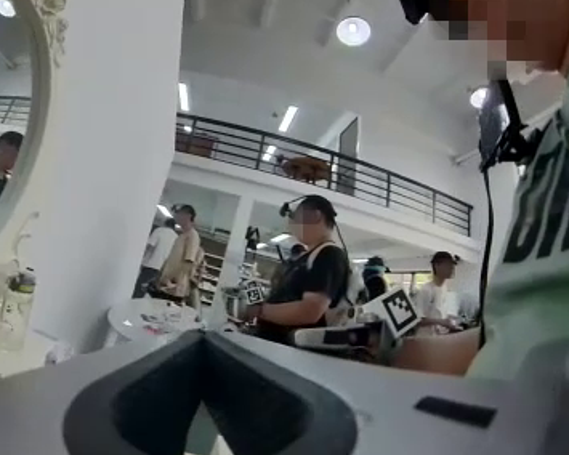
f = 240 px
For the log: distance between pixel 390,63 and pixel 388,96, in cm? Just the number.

78

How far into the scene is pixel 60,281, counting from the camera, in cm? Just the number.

55

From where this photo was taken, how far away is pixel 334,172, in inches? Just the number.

190

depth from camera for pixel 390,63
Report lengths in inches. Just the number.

198

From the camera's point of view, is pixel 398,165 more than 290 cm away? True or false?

true

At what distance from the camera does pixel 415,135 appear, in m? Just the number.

5.94

